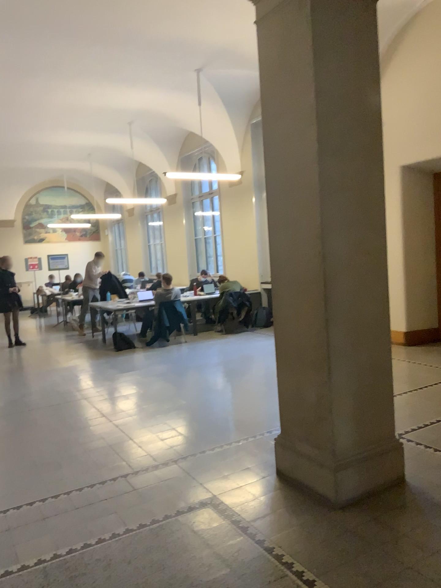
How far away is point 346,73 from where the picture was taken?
2.84 m

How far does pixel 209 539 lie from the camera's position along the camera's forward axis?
8.63 ft

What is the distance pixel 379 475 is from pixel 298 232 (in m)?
1.60

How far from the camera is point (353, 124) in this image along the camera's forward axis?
287cm

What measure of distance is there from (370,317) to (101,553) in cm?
202

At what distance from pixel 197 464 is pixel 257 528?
92 cm

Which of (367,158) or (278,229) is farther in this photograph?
(278,229)

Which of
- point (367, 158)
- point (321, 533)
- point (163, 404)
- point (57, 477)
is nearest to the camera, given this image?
point (321, 533)

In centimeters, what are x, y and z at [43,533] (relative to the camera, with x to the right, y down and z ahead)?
(-100, 140, 279)

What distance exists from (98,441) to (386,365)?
241cm

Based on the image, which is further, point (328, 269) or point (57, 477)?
point (57, 477)

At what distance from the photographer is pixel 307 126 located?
2.87m

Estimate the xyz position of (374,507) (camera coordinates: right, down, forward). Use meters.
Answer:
(0.90, 1.28, 2.85)

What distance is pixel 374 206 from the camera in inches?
118

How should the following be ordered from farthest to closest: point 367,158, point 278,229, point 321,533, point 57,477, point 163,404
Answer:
point 163,404, point 57,477, point 278,229, point 367,158, point 321,533

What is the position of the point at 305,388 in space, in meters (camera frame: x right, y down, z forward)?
(0.56, 0.65, 3.17)

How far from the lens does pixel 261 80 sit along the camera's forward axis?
3.25 meters

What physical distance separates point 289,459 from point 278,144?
2.06 metres

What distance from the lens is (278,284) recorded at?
3.24 metres

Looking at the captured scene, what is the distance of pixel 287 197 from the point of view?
305cm

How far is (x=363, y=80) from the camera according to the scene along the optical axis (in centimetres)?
289

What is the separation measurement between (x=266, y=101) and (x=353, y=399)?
2004 mm
